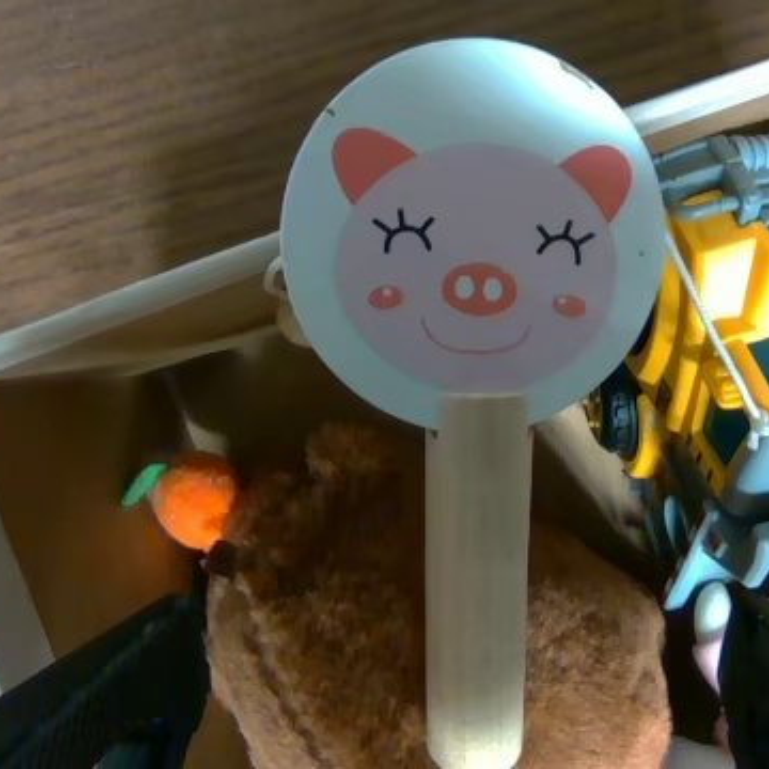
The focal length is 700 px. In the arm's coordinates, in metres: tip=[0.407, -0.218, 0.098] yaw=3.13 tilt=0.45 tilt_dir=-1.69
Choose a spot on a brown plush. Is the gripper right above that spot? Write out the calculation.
Brown plush: at (317, 594)
Going straight down, the gripper lands at: (447, 626)
Error right in the picture ~ -0.022 m
Error up in the picture ~ -0.005 m (as if seen from straight overhead; perspective puts the point's pixel above the landing spot)
Picture right, in the arm's axes = (cos(yaw), sin(yaw)) = (cos(3.13), sin(3.13)) = (-1.000, 0.012)
Picture up, in the arm's axes = (-sin(yaw), cos(yaw)) = (-0.012, -1.000)
Move = error right * picture right + error up * picture up = -0.022 * (-1.000, 0.012) + (-0.005) * (-0.012, -1.000) = (0.022, 0.005) m
Goal = tip + move = (0.407, -0.218) + (0.022, 0.005) = (0.429, -0.213) m
Length of the move = sqrt(0.022**2 + 0.005**2) = 0.023 m
Lined up (within 0.02 m)? 0.023 >= 0.02, so no
